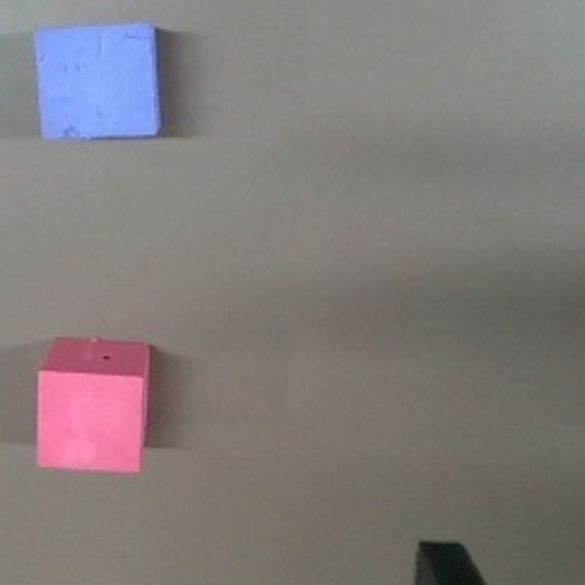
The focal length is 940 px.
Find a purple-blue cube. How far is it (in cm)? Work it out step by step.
Location: (97, 85)
Opposite edges: (36, 85), (156, 79)
Apparent span = sqrt((156 - 36)^2 + (85 - 79)^2) = 120 px
Actual span: about 6.3 cm
Depth = focal length * actual span / apparent span = 940 * 6.3 / 120 = 49.4 cm
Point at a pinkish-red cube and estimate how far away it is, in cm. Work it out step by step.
Location: (92, 405)
Opposite edges: (88, 471), (96, 341)
Apparent span = sqrt((96 - 88)^2 + (471 - 341)^2) = 130 px
Actual span: about 7.6 cm
Depth = focal length * actual span / apparent span = 940 * 7.6 / 130 = 55.0 cm
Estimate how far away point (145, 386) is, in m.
0.545
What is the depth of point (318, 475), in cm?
59.8
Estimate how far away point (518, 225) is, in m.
0.565
